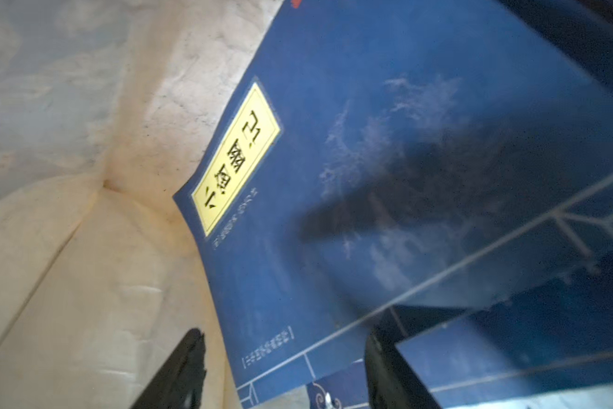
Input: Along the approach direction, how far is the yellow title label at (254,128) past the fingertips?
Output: Roughly 7.6 centimeters ahead of the tips.
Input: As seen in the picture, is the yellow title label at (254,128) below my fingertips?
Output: No.
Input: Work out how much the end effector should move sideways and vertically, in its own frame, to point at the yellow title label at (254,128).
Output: Move 1.5 centimeters left and 3.7 centimeters up.
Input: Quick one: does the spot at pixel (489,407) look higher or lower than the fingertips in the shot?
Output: In the shot, the spot at pixel (489,407) appears lower than the fingertips.
